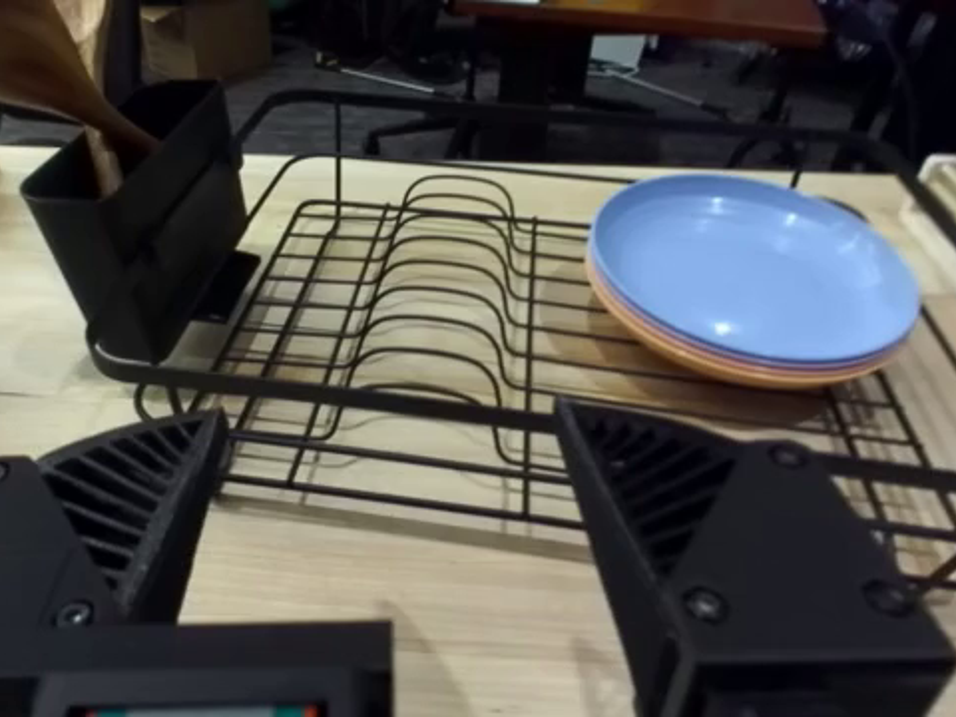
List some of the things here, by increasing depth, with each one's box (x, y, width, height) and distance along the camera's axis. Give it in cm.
- black utensil holder: [22, 82, 237, 280], 35.6 cm
- orange plate: [586, 263, 316, 127], 36.4 cm
- blue plate: [590, 175, 330, 187], 45.7 cm
- cardboard box: [141, 0, 130, 80], 270.0 cm

